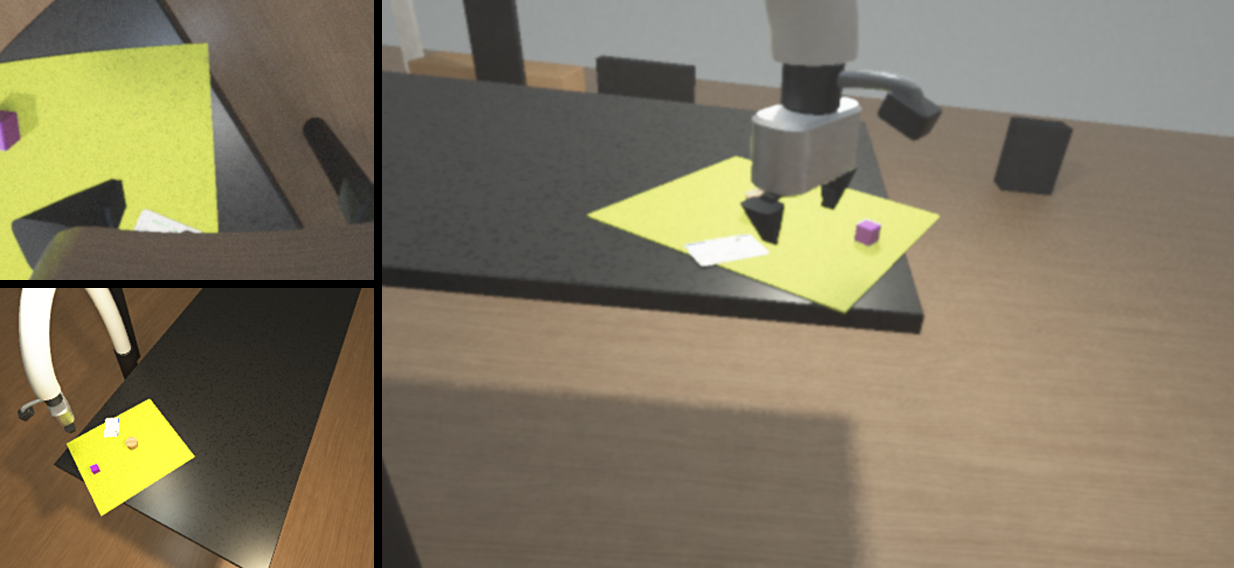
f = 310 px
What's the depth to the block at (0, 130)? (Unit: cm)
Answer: 20.7 centimetres.
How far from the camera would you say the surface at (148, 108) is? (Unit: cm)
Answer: 21.4 centimetres.
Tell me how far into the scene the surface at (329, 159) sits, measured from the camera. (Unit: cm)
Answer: 75.9 centimetres.
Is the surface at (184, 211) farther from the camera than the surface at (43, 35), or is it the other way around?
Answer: The surface at (184, 211).
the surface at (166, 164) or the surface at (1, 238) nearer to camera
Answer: The surface at (166, 164).
